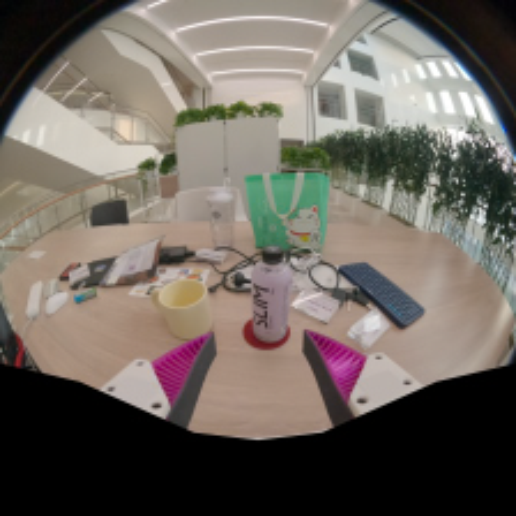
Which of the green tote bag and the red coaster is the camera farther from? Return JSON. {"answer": "green tote bag"}
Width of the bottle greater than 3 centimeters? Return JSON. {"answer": true}
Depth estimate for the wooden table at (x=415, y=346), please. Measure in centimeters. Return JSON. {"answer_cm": 28.2}
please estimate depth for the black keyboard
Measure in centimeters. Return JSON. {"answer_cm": 45.0}
